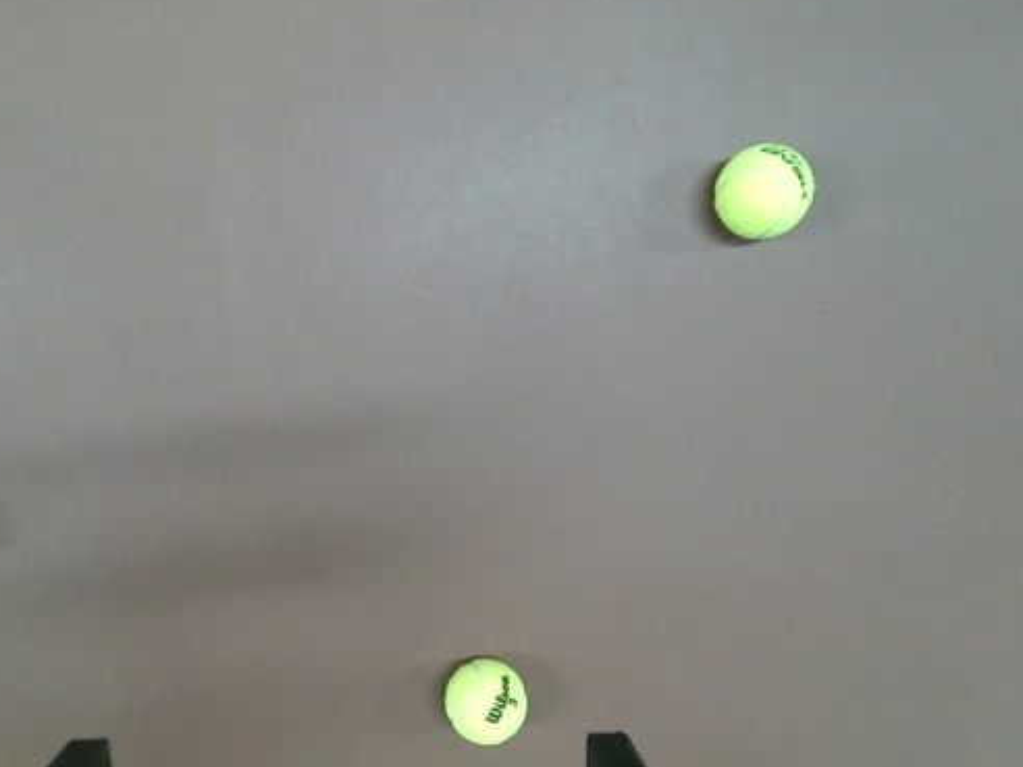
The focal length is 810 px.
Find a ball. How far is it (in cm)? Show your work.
Position in the image: (766, 181)
Opposite edges: (764, 144), (764, 237)
Size in the image = 237 - 144 = 93 px
Actual size: about 6.4 cm
Distance from the camera = focal length * actual size / size in the image = 810 * 6.4 / 93 = 55.7 cm
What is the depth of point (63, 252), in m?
0.636
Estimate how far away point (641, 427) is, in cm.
65.5
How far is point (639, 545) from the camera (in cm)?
67.6
